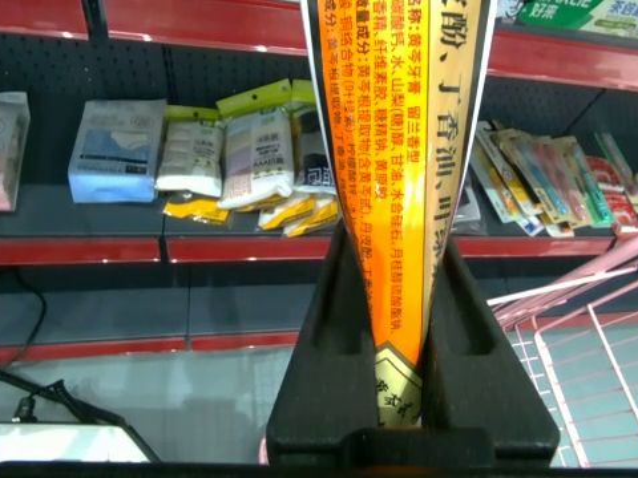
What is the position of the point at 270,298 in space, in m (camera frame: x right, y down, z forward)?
(-0.119, 0.147, 1.087)

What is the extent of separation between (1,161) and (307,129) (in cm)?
45.5

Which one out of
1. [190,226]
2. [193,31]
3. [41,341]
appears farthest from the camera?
[41,341]

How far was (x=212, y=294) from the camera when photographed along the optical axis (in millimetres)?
1071

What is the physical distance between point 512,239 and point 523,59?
0.447 metres

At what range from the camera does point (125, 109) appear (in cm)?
76.0

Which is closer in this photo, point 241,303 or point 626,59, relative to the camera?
point 626,59

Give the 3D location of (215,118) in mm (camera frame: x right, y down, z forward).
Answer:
(-186, -217, 807)

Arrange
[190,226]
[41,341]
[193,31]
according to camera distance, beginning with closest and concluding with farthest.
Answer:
[193,31]
[190,226]
[41,341]

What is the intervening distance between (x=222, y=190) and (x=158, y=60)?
10.04 inches

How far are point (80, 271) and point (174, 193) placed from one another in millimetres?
473

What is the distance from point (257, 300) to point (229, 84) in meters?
0.513

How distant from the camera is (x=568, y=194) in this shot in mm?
845

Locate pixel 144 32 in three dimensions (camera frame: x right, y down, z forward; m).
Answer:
(-0.140, -0.167, 0.362)

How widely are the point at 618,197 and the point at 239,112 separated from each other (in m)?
0.790

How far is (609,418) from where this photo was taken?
3.918 feet

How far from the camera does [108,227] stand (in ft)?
2.297

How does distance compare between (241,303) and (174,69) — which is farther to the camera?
(241,303)

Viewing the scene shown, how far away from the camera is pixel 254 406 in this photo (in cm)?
108.6

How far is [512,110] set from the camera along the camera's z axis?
895 millimetres

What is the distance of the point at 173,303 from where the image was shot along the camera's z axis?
1051 millimetres

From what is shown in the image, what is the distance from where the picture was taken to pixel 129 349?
103.3cm

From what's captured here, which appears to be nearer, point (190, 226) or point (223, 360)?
point (190, 226)
